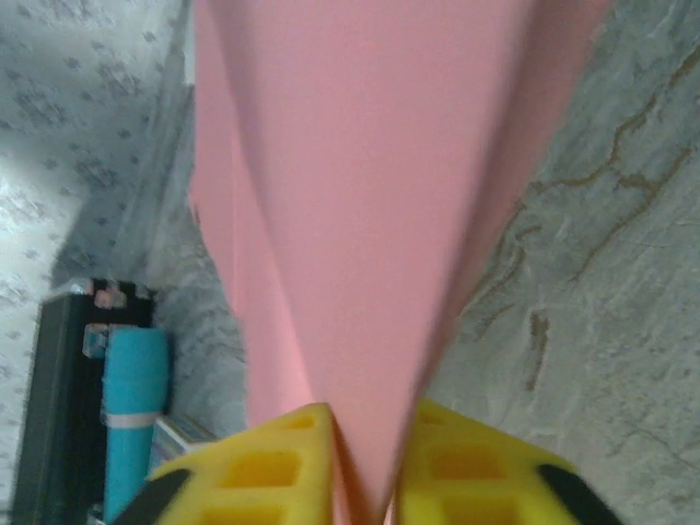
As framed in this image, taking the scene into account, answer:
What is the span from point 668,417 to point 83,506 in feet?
1.310

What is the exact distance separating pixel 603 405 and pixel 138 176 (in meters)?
0.518

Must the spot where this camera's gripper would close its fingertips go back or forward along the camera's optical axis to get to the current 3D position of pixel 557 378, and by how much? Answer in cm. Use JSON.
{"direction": "forward", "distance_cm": 2.7}

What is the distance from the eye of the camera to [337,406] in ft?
0.299

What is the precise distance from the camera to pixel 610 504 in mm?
106

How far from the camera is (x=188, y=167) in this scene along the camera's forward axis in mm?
371

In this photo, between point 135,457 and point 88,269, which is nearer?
point 135,457

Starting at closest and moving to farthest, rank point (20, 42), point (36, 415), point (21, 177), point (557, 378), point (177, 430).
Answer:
point (557, 378) < point (177, 430) < point (36, 415) < point (20, 42) < point (21, 177)

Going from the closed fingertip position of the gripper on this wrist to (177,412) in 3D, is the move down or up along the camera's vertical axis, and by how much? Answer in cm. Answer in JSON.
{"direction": "down", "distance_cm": 7.7}

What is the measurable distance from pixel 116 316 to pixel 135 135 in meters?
0.268

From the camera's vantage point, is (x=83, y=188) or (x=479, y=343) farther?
(x=83, y=188)

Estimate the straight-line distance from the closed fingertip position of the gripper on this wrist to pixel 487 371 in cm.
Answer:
5.9

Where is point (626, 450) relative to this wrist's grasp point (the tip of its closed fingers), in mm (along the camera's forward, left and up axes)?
(12, -66, -11)

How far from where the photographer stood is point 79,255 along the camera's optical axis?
55.0cm

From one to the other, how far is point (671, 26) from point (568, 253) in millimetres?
63

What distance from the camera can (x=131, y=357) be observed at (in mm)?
309

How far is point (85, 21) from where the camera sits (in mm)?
453

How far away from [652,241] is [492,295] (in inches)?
1.83

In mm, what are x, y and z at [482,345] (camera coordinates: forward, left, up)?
(138, -41, -26)

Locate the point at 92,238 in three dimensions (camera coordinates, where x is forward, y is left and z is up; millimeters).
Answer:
(550, 340, 31)

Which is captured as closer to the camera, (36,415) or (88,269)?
(36,415)

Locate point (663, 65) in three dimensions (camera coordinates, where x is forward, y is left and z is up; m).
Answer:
(0.110, -0.080, 0.051)

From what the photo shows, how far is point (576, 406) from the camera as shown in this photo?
0.115m

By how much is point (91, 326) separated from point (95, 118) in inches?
10.93

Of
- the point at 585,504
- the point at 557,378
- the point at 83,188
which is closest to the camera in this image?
the point at 585,504

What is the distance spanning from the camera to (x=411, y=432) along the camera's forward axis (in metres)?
0.073

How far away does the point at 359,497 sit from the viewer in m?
0.077
